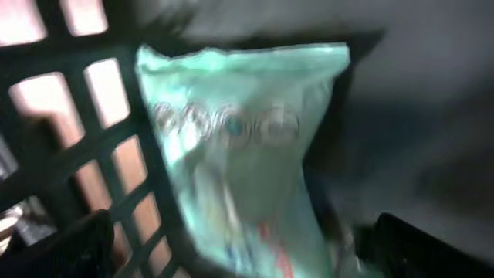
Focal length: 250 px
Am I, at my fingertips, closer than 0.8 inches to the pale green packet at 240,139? no
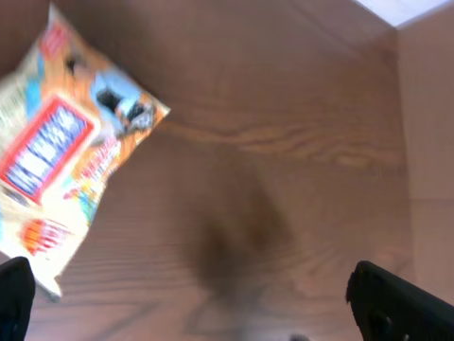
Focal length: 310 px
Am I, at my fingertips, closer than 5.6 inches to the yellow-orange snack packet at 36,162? no
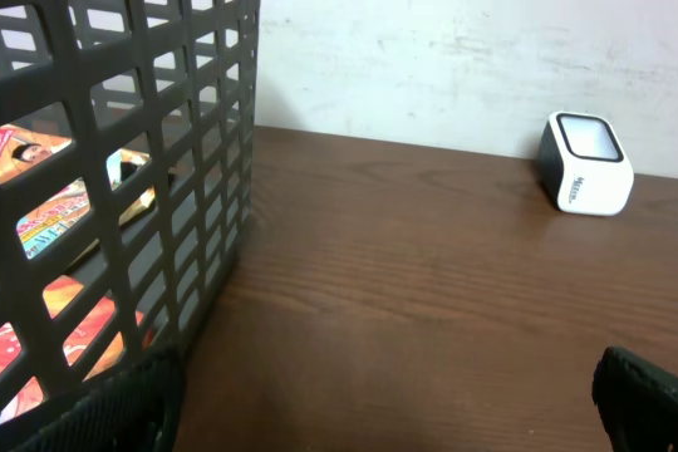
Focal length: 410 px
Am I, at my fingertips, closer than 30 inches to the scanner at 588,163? yes
